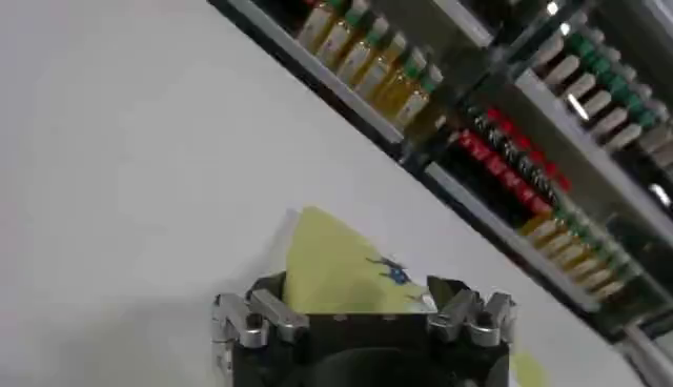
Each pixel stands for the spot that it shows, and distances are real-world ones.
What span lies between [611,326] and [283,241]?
4.759 ft

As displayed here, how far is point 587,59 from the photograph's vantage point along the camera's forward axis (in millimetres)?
977

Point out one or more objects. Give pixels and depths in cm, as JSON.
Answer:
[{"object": "T-shirt", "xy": [337, 276], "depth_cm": 26.7}]

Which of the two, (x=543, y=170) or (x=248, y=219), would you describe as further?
(x=543, y=170)

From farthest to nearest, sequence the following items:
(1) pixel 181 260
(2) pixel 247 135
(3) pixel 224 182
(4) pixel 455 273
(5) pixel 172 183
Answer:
(4) pixel 455 273, (2) pixel 247 135, (3) pixel 224 182, (5) pixel 172 183, (1) pixel 181 260

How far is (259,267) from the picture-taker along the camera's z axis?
0.717 ft

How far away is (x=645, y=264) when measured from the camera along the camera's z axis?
4.122 feet

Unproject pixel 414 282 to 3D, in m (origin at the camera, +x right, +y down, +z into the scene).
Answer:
(0.076, 0.083, 0.342)

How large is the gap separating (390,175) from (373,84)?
0.588 meters

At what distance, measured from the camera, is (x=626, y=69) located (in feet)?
3.221

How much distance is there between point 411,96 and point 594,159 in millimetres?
603

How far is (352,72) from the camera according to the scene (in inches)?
39.81

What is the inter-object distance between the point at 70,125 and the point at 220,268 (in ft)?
0.383

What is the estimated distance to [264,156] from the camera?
12.31 inches

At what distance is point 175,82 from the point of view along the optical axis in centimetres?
29.5

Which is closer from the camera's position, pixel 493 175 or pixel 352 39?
pixel 352 39

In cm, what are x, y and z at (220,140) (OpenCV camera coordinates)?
(-9.6, -4.7, 28.3)

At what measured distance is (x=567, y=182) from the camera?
1.117m
